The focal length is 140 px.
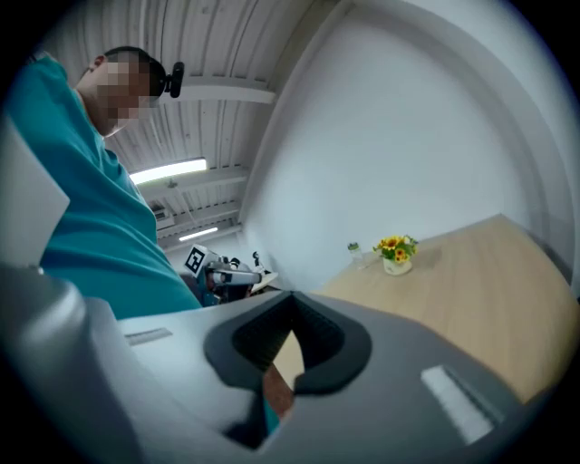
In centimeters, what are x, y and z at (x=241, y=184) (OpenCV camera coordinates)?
(-123.4, -111.5, 326.0)

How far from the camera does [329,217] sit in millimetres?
1360

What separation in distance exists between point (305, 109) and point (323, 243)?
1459 millimetres

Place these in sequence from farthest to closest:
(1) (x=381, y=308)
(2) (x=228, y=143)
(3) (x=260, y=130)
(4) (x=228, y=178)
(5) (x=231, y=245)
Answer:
(5) (x=231, y=245)
(4) (x=228, y=178)
(2) (x=228, y=143)
(3) (x=260, y=130)
(1) (x=381, y=308)

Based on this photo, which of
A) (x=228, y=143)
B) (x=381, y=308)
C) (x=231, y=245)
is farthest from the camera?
(x=231, y=245)

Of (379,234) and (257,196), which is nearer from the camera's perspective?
(379,234)

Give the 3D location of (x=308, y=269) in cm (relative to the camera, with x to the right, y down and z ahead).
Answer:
(27.2, 61.7, 200.0)

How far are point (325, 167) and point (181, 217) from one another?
4.241 meters

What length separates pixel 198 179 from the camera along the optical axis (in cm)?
225.8

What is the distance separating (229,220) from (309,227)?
13.578 feet

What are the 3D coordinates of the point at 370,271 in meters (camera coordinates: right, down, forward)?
(0.443, 0.239, 0.682)

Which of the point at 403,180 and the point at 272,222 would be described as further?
the point at 272,222

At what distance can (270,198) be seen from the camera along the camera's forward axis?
2320 millimetres

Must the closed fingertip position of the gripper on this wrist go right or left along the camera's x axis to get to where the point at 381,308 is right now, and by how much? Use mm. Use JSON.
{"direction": "right", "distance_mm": 303}

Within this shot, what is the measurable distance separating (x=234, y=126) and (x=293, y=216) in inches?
65.91

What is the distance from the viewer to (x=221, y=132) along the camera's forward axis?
5.701 ft

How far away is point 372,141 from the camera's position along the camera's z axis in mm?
775

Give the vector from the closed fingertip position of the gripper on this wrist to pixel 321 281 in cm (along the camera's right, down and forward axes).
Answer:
(43.5, 68.3, 170.6)

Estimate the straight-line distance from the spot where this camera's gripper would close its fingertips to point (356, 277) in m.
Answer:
0.731

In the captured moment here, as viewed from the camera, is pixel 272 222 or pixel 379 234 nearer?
pixel 379 234

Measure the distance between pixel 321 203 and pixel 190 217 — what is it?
3976 mm

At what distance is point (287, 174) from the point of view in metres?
1.716

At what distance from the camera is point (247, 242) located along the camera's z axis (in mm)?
4626

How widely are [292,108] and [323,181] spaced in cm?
94.8

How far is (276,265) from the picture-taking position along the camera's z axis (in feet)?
9.976

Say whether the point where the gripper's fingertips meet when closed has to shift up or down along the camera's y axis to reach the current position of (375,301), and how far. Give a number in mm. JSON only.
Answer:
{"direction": "down", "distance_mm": 209}

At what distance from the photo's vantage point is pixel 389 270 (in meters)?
0.527
